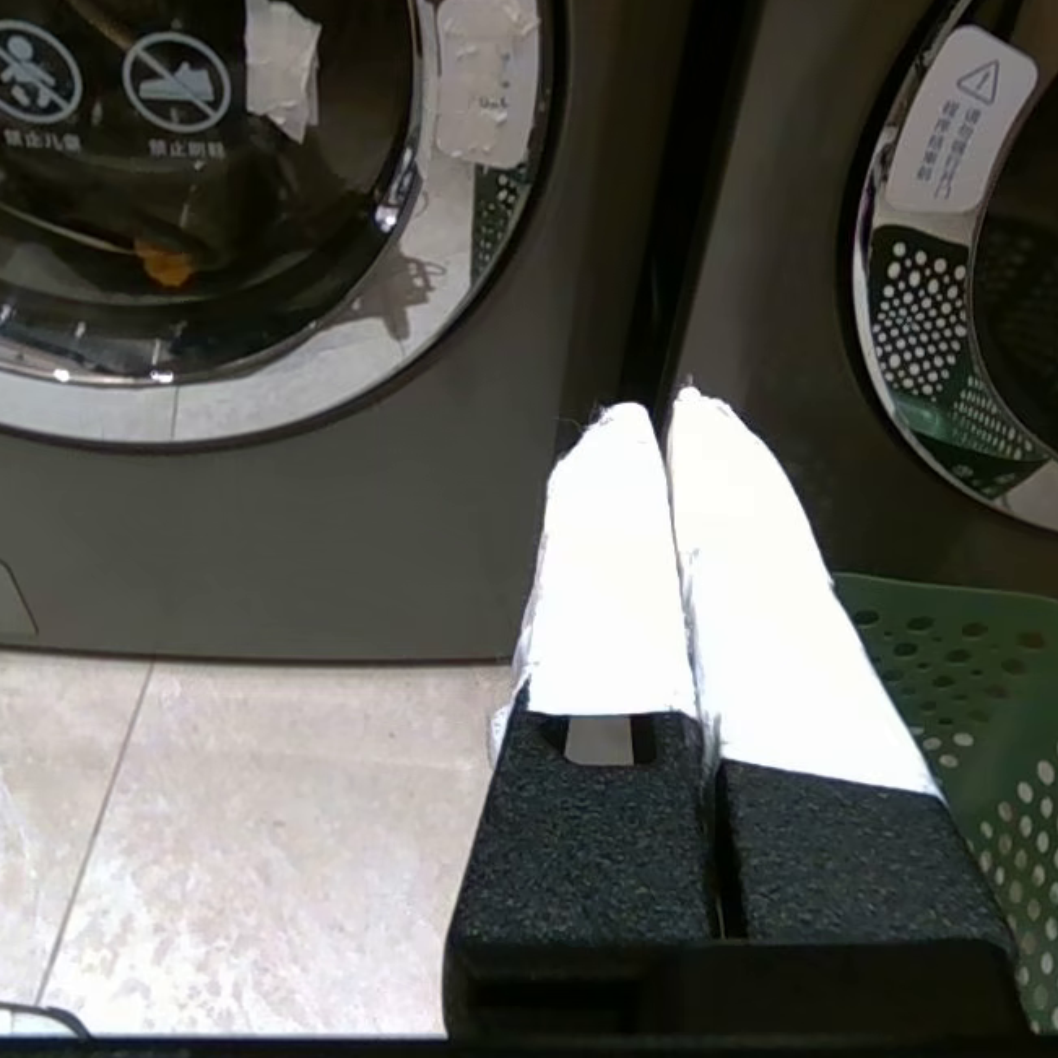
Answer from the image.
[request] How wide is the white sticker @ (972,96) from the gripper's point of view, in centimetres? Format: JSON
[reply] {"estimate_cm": 5.3}
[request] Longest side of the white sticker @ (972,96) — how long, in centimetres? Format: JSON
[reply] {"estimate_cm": 9.3}
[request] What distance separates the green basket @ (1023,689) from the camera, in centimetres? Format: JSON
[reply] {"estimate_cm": 73.9}
